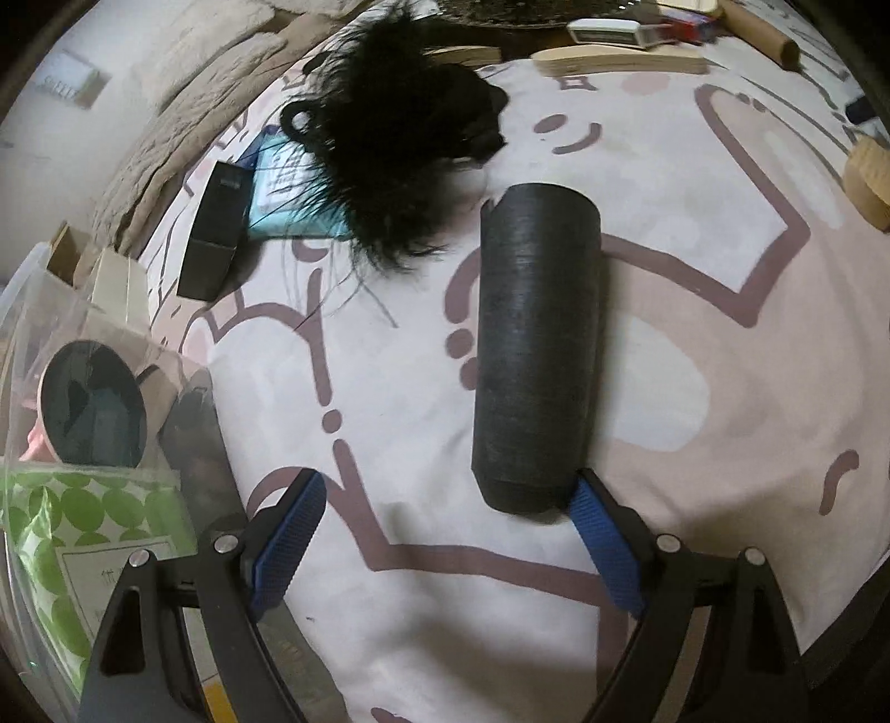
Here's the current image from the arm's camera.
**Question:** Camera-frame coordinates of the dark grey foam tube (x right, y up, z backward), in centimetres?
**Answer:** (2.9, 2.6, -9.6)

